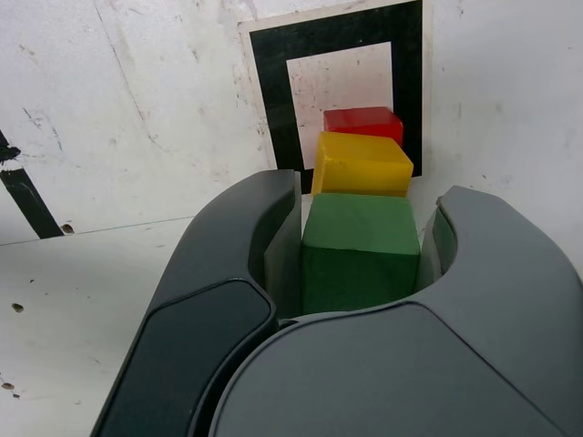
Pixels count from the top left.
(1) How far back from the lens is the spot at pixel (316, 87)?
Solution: 0.22m
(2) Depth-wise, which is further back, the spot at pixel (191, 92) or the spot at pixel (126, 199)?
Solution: the spot at pixel (126, 199)
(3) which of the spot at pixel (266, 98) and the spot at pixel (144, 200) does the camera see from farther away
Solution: the spot at pixel (144, 200)
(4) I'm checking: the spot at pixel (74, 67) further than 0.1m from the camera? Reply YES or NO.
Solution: YES
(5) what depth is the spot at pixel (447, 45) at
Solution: 0.21m
